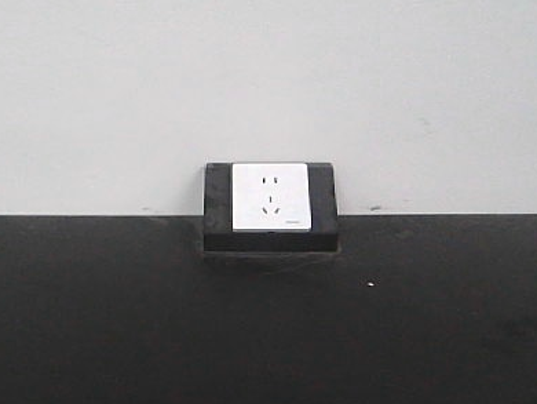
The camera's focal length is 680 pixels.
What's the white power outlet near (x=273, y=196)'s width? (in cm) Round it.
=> 9 centimeters
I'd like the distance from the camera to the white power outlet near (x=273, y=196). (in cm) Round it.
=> 76 centimeters
